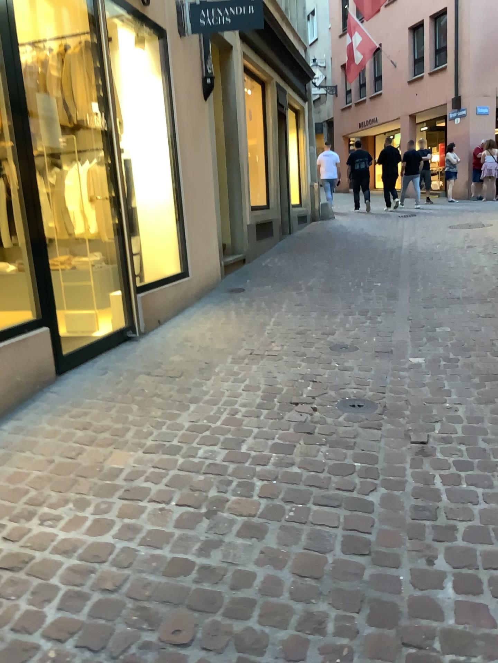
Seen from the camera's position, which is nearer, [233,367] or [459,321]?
[233,367]

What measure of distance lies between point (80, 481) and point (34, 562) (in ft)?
1.47

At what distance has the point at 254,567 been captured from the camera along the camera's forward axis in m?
1.68

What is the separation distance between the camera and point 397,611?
59.0 inches

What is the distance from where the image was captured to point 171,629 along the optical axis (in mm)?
1474

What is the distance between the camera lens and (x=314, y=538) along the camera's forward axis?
5.89ft

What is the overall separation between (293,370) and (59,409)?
1321mm

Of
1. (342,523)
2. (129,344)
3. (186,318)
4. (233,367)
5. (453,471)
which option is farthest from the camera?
(186,318)

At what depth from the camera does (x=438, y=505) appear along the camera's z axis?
192 centimetres

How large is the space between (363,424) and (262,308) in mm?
2342

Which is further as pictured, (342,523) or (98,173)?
(98,173)

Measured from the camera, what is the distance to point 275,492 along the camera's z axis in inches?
81.4

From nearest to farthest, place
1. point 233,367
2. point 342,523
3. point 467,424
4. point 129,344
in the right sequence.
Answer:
point 342,523 < point 467,424 < point 233,367 < point 129,344

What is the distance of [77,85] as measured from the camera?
371cm

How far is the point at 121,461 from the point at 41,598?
752mm

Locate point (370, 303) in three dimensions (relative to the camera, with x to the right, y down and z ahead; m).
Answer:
(1.06, -0.18, 4.78)

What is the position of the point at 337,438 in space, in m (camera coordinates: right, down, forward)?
(0.39, 0.50, 2.45)

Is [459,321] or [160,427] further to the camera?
[459,321]

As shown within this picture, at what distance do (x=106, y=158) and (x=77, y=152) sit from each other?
249 millimetres

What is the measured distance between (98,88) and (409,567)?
3583 millimetres

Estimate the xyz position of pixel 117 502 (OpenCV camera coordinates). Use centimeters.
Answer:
(-48, 66, 204)

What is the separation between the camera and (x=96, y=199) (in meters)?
3.96

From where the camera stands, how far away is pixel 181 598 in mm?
1572
